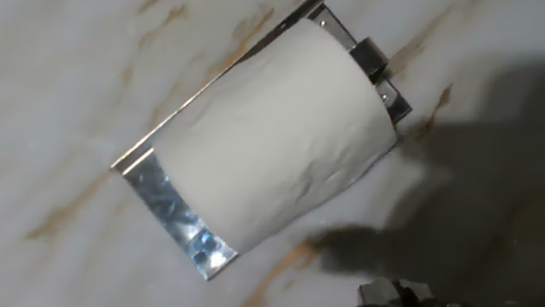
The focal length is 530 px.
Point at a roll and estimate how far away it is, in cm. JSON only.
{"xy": [282, 128], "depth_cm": 25.9}
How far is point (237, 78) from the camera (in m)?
0.28
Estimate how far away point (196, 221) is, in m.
0.37
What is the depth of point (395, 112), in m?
0.37
